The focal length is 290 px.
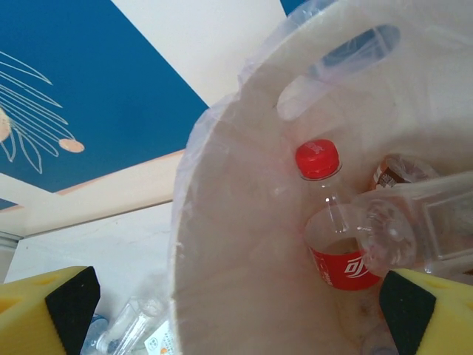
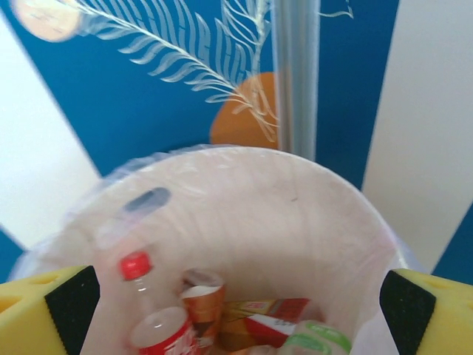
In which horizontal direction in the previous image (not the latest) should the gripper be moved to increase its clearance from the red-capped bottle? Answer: left
